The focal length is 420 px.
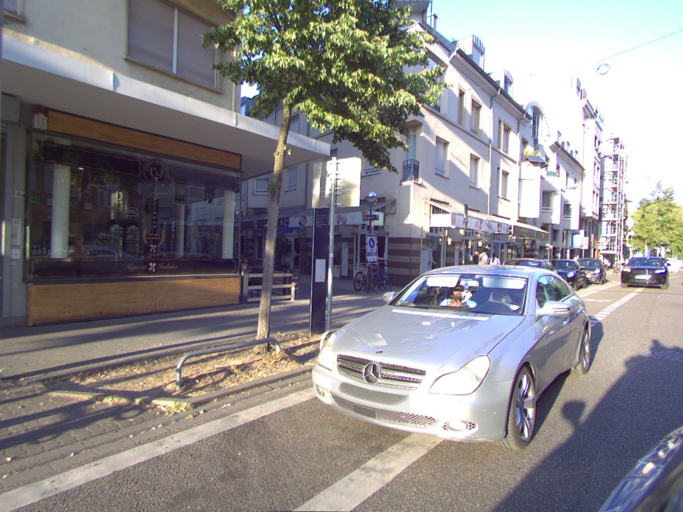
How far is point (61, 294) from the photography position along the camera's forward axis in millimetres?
7198

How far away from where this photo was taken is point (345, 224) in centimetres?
2106

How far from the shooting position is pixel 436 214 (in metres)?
18.6

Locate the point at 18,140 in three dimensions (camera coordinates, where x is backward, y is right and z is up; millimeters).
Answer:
(-6682, -5396, 1855)

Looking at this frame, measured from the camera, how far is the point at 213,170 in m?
10.5

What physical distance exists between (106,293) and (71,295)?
63 centimetres

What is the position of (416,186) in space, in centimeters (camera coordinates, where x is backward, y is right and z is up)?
(-1758, 303, 274)

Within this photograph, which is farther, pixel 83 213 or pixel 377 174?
pixel 377 174

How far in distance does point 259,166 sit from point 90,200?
345 inches

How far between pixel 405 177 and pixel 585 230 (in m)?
31.9

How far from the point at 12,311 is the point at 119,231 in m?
10.7

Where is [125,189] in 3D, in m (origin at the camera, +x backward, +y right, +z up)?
(-17.23, -9.10, 2.71)

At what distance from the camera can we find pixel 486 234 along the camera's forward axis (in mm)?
24101

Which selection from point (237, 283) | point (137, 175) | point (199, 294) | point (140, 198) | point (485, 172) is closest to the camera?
point (137, 175)

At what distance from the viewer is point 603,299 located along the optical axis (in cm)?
1543

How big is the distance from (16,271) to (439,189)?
1618cm

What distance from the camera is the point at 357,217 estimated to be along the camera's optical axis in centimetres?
1827

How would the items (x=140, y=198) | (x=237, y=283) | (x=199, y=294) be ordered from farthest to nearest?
(x=140, y=198) → (x=237, y=283) → (x=199, y=294)

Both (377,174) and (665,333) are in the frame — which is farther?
(377,174)

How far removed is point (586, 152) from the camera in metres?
46.9

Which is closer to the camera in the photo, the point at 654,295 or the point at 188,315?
the point at 188,315

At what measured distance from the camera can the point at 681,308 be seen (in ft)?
41.9

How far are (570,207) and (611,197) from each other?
1968 cm
